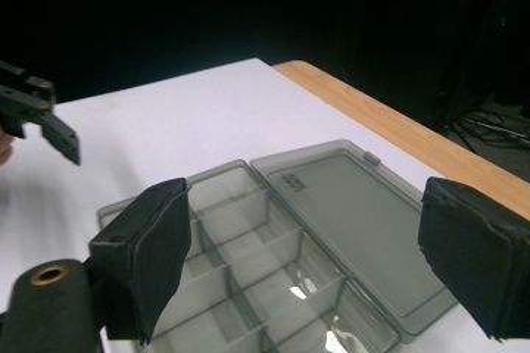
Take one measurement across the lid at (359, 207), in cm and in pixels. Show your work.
Real size ≈ 20.6 cm
Edge pixels: (305, 148), (451, 307)
Size in pixels = √((451 − 305)² + (307 − 148)²) = 216 px
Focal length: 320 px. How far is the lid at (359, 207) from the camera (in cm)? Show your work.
Distance = focal length × real size / size in pixels = 320 × 20.6 / 216 = 30.5 cm
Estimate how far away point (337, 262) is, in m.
0.218
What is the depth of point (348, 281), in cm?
20.9
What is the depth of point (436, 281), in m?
0.254
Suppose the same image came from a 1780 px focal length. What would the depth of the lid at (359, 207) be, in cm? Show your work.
Distance = focal length × real size / size in pixels = 1780 × 20.6 / 216 = 169.8 cm
